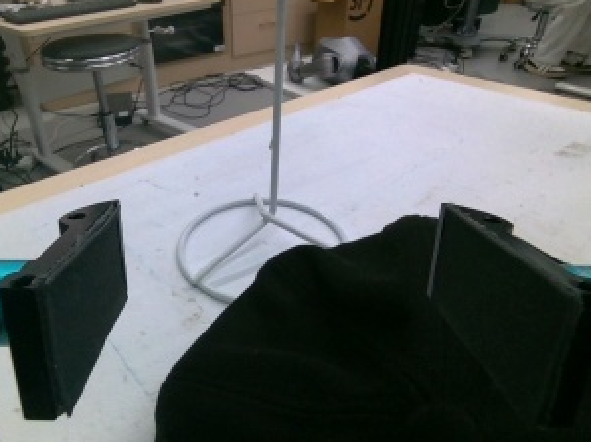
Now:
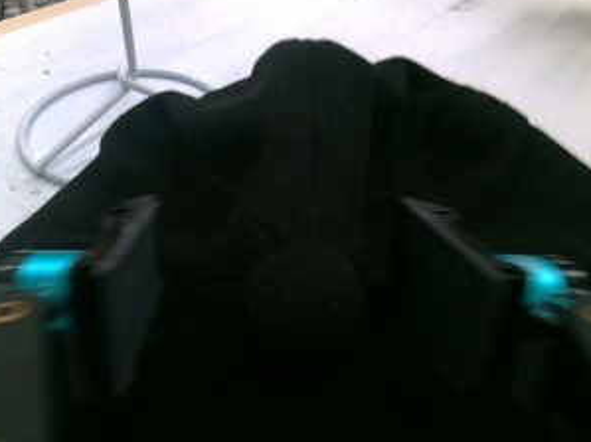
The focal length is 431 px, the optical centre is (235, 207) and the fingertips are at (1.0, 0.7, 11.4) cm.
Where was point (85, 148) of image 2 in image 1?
[229, 265]
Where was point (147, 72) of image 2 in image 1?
[279, 202]
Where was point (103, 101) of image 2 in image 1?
[246, 227]
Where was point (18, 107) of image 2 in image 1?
[176, 224]
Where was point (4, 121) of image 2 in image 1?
[166, 235]
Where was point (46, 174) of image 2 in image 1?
[200, 286]
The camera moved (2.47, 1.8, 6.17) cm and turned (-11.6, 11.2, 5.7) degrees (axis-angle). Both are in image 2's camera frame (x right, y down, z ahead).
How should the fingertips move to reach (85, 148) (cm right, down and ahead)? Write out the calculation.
Match in image 1: (229, 265)
Lens distortion: small
Corrected for the turn = (229, 265) rotated by (11.6, -11.2, -5.7) degrees = (145, 182)
Disparity in x = 145 - 85 = 60 px
Pixels from centre = 145 - 235 = -90 px
Depth = (focal length * move right - pixels from centre * move ahead) / disparity = (431 * 2.47 - (-90) * 6.17) / 60 = (1064.57 - (-555.3)) / 60 = 1619.87 / 60 = 27.0 cm
Right of the camera = (x - centre x) * depth / focal length = (85 - 235) * 27.0 / 431 = -9.4 cm
Down from the camera = (y - centre y) * depth / focal length = (148 - 207) * 27.0 / 431 = -3.7 cm
From the fingertips = (right, down, depth) - fingertips = (-9.4, -3.7, 27.0) - (1.0, 0.7, 11.4) = (-10.4, -4.4, 15.6) cm
Between the fingers? no
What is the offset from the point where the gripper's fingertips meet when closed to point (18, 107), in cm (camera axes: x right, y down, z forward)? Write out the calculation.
Match in image 1: (176, 224)
Lens distortion: small
Corrected for the turn = (176, 224) rotated by (11.6, -11.2, -5.7) degrees = (83, 145)
Disparity in x = 83 - 18 = 65 px
Pixels from centre = 83 - 235 = -152 px
Depth = (focal length * move right - pixels from centre * move ahead) / disparity = (431 * 2.47 - (-152) * 6.17) / 65 = (1064.57 - (-937.84)) / 65 = 2002.41 / 65 = 30.8 cm
Right of the camera = (x - centre x) * depth / focal length = (18 - 235) * 30.8 / 431 = -15.5 cm
Down from the camera = (y - centre y) * depth / focal length = (107 - 207) * 30.8 / 431 = -7.1 cm
From the fingertips = (right, down, depth) - fingertips = (-15.5, -7.1, 30.8) - (1.0, 0.7, 11.4) = (-16.5, -7.8, 19.4) cm
Between the fingers? no
